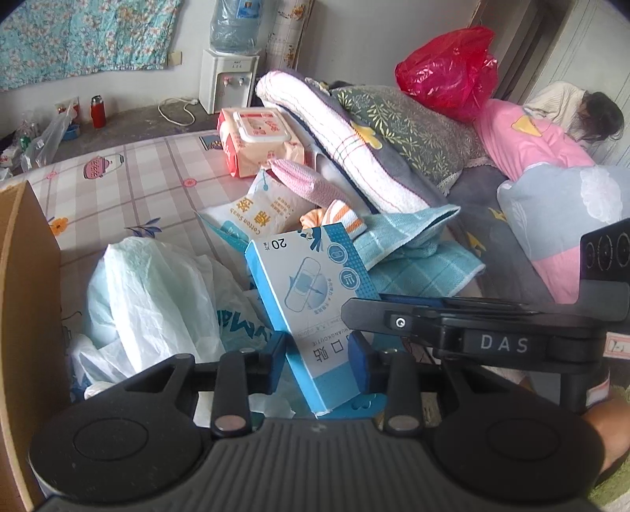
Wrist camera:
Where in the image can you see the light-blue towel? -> (417, 252)
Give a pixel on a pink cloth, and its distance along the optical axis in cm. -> (303, 181), 32.1 centimeters
